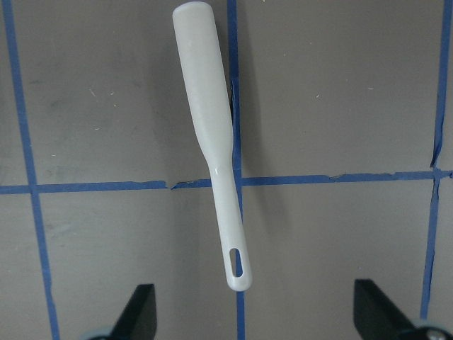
- Relative to the gripper, where exactly is the brush handle located at (197, 40): left/right, above/below, ahead/behind? Tell me briefly.
- That's 42 mm to the left, 163 mm up and 162 mm forward.
